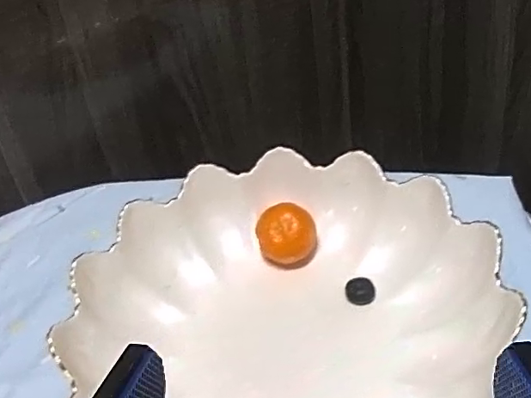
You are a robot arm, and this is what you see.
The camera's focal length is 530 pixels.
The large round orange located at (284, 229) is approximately 4.5 centimeters in width.
